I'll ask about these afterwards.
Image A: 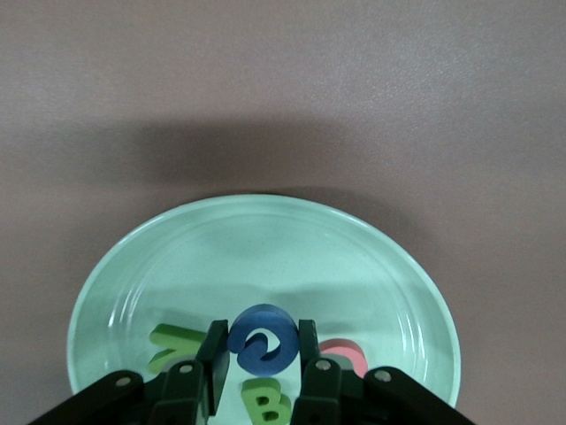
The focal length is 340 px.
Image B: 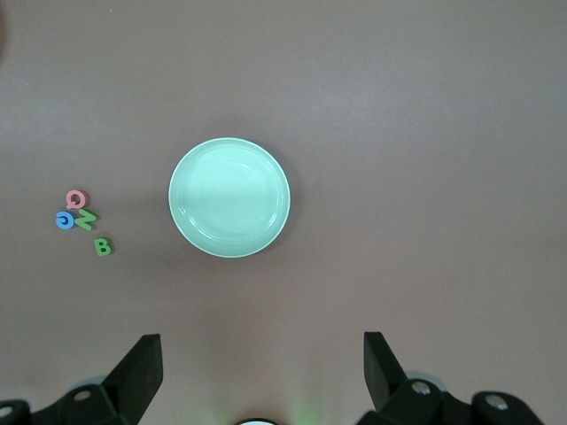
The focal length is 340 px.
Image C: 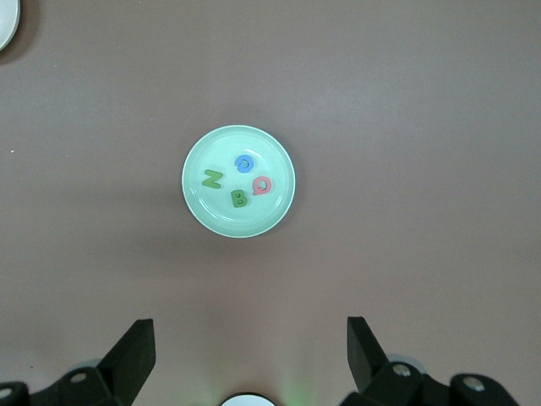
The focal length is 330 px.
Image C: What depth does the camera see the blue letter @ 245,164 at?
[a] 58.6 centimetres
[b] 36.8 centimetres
a

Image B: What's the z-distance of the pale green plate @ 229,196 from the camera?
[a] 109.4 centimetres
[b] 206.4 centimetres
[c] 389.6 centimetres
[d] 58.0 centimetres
d

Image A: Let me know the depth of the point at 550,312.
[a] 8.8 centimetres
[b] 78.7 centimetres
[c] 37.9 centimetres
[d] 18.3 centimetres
d

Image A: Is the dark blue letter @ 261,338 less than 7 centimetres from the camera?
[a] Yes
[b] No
b

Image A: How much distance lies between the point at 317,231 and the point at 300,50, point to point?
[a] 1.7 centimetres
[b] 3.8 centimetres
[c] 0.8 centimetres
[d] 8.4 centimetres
d

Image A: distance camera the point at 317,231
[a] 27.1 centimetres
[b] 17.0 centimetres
b

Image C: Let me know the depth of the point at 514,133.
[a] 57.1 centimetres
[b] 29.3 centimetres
a

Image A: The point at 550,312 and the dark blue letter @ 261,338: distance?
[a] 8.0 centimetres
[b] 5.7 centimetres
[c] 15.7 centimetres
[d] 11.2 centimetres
c

